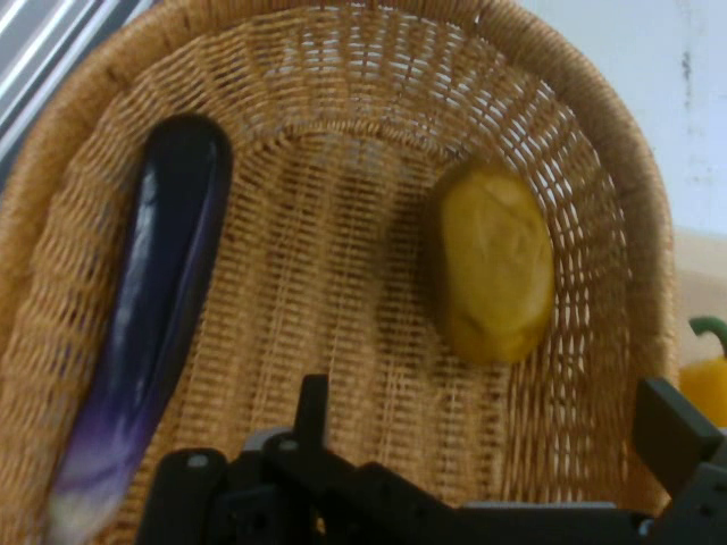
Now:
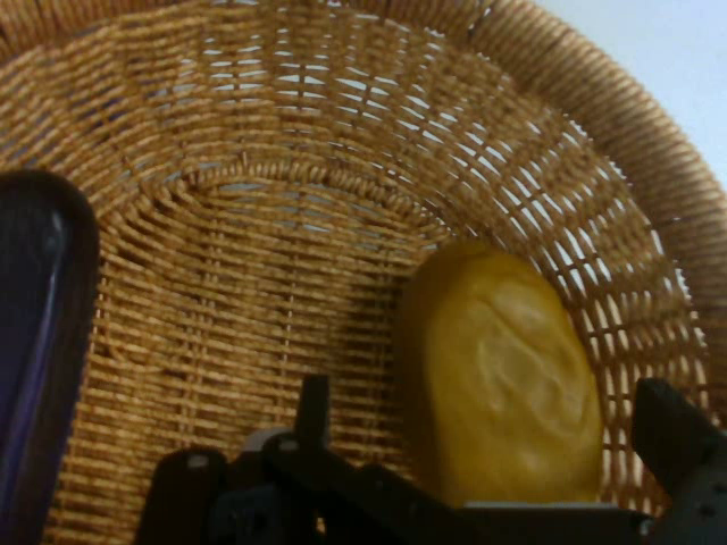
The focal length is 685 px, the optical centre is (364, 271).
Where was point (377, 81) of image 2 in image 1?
[415, 62]
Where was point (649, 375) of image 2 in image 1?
[594, 248]
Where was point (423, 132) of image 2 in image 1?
[446, 98]
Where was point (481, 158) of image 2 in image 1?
[486, 115]
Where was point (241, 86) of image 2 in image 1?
[324, 68]
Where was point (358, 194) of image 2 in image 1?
[401, 143]
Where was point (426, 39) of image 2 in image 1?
[448, 30]
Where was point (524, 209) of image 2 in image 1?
[515, 149]
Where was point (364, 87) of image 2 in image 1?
[406, 67]
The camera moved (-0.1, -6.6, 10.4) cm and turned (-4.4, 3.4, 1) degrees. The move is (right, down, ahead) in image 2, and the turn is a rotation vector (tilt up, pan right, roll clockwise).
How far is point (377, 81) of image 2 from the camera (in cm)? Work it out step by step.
Match in image 1: (415, 62)
Lens distortion: small
Corrected for the turn = (415, 62) rotated by (4.4, -3.4, -1) degrees = (371, 3)
Disparity in y = 3 - 81 = -78 px
Pixels from centre = 3 - 271 = -268 px
Depth = (focal length * move down - pixels from centre * move ahead) / disparity = (685 * (-6.6) - (-268) * 10.4) / (-78) = (-4521 - (-2787.2)) / (-78) = -1733.8 / (-78) = 22.2 cm
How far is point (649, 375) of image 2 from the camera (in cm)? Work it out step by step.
Match in image 1: (594, 248)
Lens distortion: small
Corrected for the turn = (594, 248) rotated by (4.4, -3.4, -1) degrees = (550, 192)
Disparity in y = 192 - 375 = -183 px
Pixels from centre = 192 - 271 = -79 px
Depth = (focal length * move down - pixels from centre * move ahead) / disparity = (685 * (-6.6) - (-79) * 10.4) / (-183) = (-4521 - (-821.6)) / (-183) = -3699.4 / (-183) = 20.2 cm
